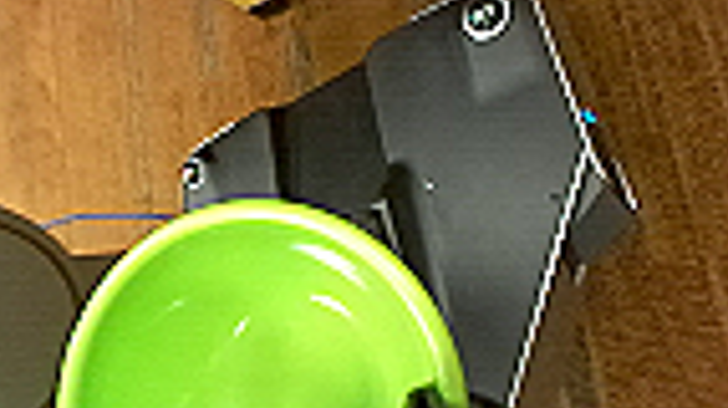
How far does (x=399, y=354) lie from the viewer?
0.169m

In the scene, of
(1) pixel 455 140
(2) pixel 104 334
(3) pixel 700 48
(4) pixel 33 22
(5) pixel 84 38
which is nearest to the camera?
(2) pixel 104 334

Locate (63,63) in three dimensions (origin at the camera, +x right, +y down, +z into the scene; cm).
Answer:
(-100.2, -46.9, 155.9)

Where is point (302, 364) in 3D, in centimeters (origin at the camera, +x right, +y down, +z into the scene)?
(-2.3, 6.0, 17.3)

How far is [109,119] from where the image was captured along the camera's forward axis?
140.7cm

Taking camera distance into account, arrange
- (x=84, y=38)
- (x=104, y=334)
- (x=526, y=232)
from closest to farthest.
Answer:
(x=104, y=334)
(x=526, y=232)
(x=84, y=38)

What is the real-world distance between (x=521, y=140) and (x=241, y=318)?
392 mm

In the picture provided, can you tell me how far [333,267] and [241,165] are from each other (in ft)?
1.935

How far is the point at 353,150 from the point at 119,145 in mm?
1040

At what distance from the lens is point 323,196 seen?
0.652 metres

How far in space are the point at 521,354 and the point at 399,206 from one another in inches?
8.43

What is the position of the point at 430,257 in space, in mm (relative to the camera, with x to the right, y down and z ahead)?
(77, 62, 529)

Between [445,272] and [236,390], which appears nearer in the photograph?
[236,390]

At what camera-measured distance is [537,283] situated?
0.458 metres

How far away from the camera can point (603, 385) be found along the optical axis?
69.7 cm

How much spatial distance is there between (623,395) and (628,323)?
0.108 meters

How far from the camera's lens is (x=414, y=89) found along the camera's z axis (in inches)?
22.38

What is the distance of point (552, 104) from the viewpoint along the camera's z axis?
0.476m

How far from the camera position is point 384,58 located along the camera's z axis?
23.60 inches

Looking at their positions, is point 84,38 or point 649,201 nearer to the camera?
point 649,201

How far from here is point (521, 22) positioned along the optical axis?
50.5 cm

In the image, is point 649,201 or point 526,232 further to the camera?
point 649,201

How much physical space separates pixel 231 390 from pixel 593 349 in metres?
0.689
